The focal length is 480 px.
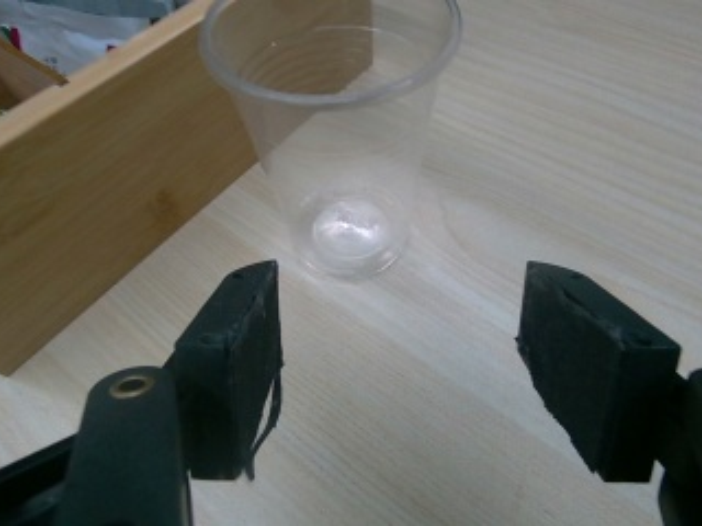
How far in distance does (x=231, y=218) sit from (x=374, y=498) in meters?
0.128

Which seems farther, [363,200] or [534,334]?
[363,200]

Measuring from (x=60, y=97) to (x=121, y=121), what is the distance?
2.0cm

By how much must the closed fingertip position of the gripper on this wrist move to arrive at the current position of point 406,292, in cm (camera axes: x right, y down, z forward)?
(1.1, 0.5, 7.5)

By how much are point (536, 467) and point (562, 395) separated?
0.081 m

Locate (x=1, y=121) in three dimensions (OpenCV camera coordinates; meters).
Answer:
(-0.103, -0.042, 0.141)

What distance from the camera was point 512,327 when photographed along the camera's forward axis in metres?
0.177

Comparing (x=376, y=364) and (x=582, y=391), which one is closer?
(x=582, y=391)

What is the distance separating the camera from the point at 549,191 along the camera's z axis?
0.211 m

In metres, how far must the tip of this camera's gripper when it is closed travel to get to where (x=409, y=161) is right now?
0.050

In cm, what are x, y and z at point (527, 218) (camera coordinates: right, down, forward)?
(7.6, -1.9, 20.4)

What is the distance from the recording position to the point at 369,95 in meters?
0.112

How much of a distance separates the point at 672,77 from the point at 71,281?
0.303 m

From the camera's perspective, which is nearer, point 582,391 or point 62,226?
point 582,391

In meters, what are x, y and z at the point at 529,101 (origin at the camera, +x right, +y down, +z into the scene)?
(0.093, -0.084, 0.245)

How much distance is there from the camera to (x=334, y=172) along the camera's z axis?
0.448 ft

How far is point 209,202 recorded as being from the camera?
8.56 inches

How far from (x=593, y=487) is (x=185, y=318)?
153 millimetres

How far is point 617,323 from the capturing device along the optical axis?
0.071 meters

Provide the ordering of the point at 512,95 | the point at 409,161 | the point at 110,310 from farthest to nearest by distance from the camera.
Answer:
the point at 512,95 > the point at 110,310 > the point at 409,161

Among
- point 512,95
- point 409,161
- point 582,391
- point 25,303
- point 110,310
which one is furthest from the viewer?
point 512,95

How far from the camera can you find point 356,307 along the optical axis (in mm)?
185

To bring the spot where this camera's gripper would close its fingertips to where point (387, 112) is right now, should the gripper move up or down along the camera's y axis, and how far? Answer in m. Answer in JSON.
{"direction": "up", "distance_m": 0.044}

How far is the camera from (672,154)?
22.0 centimetres

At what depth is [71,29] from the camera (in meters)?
0.176

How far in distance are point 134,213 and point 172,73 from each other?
0.055 metres

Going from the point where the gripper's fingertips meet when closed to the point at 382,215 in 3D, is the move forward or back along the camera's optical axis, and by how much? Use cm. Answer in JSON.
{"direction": "forward", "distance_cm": 5.0}
